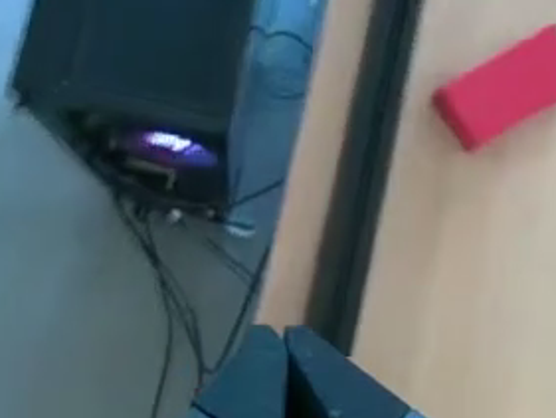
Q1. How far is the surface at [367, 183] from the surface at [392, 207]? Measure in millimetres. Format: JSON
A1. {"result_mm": 21}

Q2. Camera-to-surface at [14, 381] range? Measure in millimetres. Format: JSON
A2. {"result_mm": 1033}

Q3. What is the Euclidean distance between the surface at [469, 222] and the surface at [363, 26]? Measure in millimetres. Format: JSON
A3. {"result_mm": 98}

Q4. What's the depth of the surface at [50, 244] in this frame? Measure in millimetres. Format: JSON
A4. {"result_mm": 1078}

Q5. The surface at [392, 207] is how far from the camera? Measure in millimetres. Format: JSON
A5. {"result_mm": 290}

